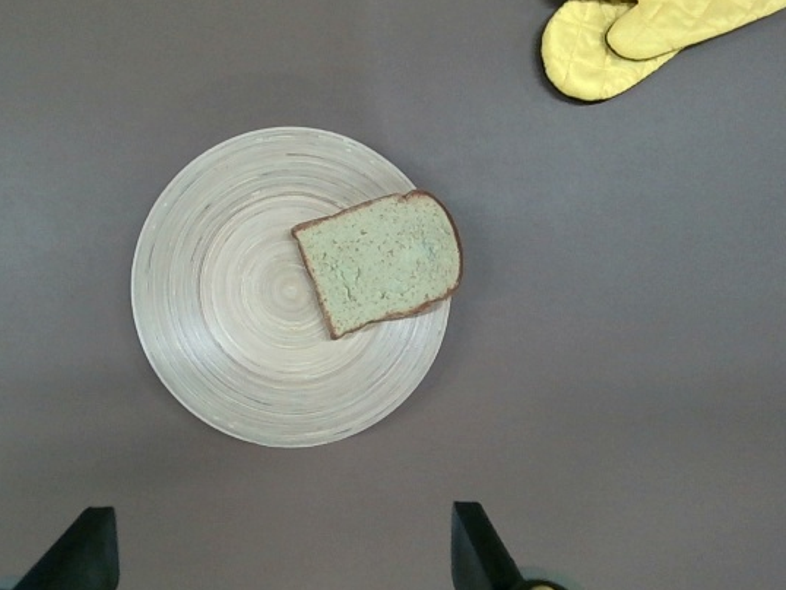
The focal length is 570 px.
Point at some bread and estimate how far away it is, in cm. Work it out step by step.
Location: (382, 259)
Edge pixels: (313, 283), (457, 235)
Apparent size = sqrt((457 - 313)^2 + (283 - 235)^2) = 152 px
Real size: about 14.0 cm
Depth = focal length * real size / apparent size = 570 * 14.0 / 152 = 52.5 cm
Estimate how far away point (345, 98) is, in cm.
55.3
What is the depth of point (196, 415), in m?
0.544
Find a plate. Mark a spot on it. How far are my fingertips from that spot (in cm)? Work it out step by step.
Where the fingertips would meet: at (287, 515), depth: about 16.4 cm
Plate: at (235, 339), depth: about 56.3 cm
Ahead = object depth - fingertip depth = 56.3 - 16.4 = 39.9 cm
Right of the fingertips: about -7.6 cm
Down from the fingertips: about -2.4 cm
Distance = sqrt(ahead^2 + right^2 + down^2) = sqrt(39.9^2 + (-7.6)^2 + (-2.4)^2) = 40.7 cm
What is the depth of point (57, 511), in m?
0.584
